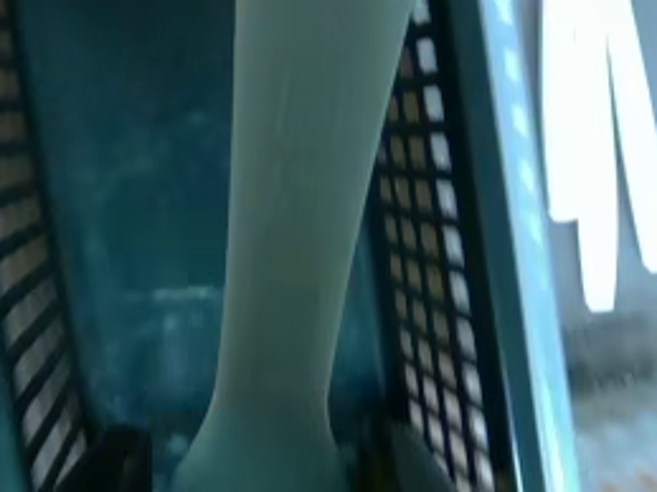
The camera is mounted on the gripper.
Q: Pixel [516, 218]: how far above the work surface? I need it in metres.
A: 0.09
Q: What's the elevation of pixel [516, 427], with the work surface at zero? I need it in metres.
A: 0.09
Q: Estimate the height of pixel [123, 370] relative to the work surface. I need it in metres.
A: 0.00
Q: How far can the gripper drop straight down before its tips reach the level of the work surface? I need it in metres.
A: 0.18
